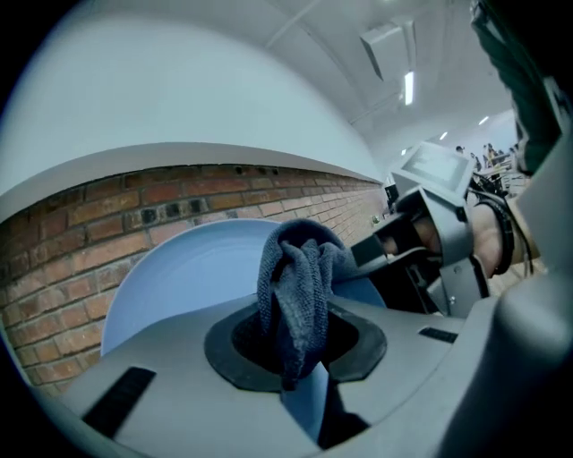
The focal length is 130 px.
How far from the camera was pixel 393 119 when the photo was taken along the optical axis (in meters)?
2.20

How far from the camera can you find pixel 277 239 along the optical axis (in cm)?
9.2

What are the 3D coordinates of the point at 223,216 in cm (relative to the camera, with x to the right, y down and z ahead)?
(-20.9, -3.3, 40.3)

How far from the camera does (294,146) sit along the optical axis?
1.669ft

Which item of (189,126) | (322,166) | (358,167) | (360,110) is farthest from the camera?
(360,110)

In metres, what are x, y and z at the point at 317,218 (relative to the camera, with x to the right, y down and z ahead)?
(0.158, -0.049, 0.743)

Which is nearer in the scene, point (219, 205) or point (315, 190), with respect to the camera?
point (219, 205)

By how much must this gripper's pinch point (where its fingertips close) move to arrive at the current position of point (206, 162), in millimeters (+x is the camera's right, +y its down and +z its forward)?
(-252, -246, 230)

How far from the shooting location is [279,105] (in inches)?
20.80

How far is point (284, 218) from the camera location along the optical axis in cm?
57.8

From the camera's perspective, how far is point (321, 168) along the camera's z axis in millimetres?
765

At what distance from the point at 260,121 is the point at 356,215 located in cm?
112.8

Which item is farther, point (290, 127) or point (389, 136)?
point (389, 136)

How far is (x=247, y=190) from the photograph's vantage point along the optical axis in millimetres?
489

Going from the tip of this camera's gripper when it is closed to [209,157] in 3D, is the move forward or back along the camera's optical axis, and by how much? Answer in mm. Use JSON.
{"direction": "forward", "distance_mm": 217}

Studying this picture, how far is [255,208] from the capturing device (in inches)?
19.43

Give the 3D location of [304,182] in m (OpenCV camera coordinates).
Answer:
(0.091, -0.263, 0.755)

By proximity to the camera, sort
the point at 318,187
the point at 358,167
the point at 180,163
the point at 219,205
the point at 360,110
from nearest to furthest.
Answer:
1. the point at 180,163
2. the point at 219,205
3. the point at 318,187
4. the point at 358,167
5. the point at 360,110

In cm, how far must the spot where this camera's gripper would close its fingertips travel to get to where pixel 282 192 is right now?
54.6

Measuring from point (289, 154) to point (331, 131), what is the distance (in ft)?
2.71

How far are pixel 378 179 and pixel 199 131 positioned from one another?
117.73 inches

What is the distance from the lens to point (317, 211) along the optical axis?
2.499 ft

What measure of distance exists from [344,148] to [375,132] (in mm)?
3003

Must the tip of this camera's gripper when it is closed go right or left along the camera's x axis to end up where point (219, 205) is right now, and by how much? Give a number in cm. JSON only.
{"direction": "left", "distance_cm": 23.1}

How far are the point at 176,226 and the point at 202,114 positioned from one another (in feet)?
1.03

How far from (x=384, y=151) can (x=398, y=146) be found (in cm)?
46.6

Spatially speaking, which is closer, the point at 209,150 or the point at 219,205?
the point at 209,150
